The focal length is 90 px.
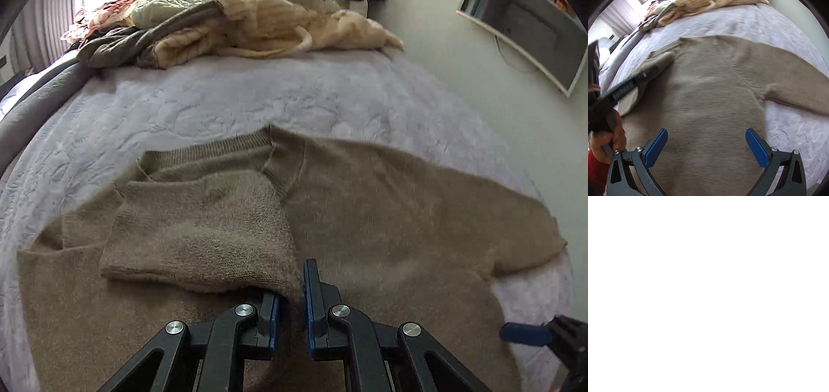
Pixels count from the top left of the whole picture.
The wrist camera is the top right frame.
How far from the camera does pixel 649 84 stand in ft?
0.656

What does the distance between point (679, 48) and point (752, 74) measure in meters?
0.191

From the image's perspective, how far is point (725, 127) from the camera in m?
0.130

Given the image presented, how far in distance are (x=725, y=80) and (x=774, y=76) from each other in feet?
0.312

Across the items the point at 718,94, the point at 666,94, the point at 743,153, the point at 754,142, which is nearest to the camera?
the point at 754,142

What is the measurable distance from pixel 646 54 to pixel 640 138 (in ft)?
1.002

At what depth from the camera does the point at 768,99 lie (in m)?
0.124

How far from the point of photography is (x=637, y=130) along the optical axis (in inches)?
6.75

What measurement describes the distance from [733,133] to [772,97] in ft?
0.281

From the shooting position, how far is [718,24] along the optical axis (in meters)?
0.207

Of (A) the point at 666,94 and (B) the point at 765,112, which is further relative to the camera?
(A) the point at 666,94

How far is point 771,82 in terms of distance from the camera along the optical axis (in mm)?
130

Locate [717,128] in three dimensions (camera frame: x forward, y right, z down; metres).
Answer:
(0.132, 0.017, 0.038)

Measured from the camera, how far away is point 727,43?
0.588ft

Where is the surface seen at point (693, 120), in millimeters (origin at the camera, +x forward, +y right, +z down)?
(144, -19, 29)

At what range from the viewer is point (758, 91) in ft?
0.432

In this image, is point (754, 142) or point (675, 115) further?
point (675, 115)

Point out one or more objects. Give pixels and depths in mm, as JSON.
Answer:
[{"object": "sweater", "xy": [708, 90], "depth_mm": 157}]
